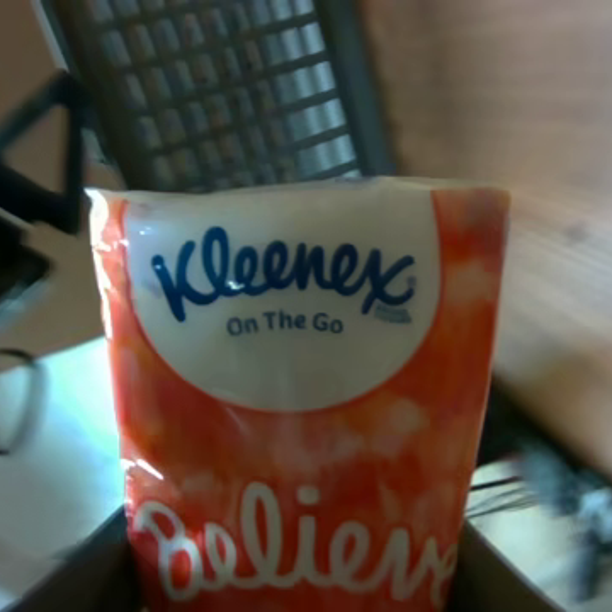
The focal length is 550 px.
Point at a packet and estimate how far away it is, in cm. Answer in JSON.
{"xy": [300, 296], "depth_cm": 6.3}
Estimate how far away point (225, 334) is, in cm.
6.4
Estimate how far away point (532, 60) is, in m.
0.351
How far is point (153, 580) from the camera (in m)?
0.071
